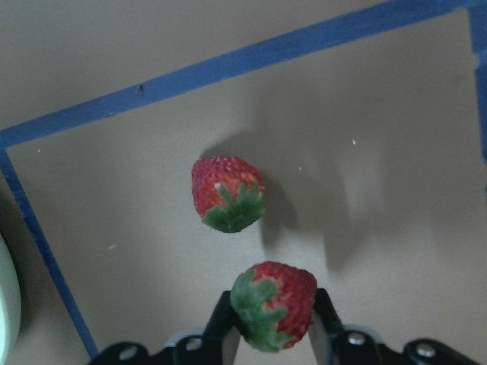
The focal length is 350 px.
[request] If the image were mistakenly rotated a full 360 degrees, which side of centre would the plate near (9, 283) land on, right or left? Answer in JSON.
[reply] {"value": "left"}
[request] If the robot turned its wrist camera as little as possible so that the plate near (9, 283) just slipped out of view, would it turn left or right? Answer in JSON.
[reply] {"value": "right"}
